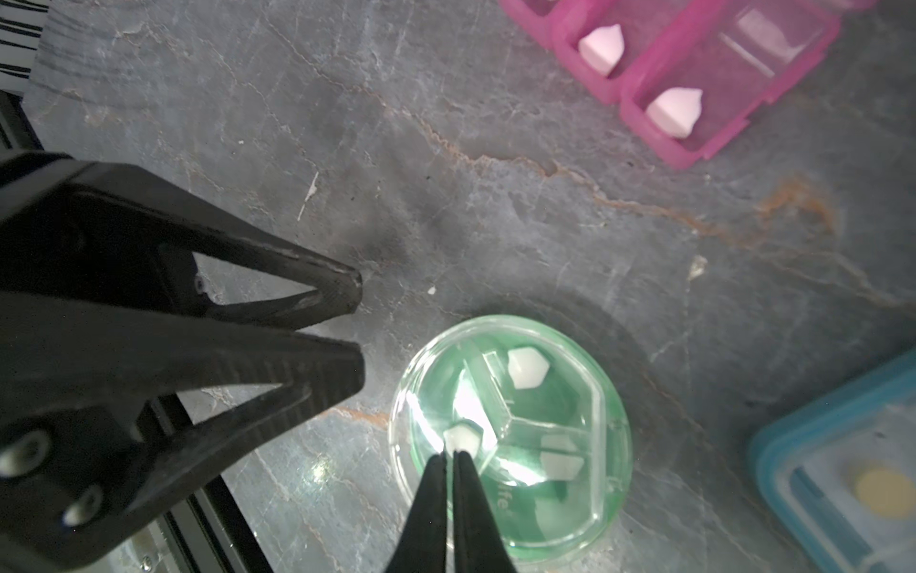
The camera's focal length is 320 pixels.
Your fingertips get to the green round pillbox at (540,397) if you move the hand 0.029m right, 0.011m up and 0.015m forward.
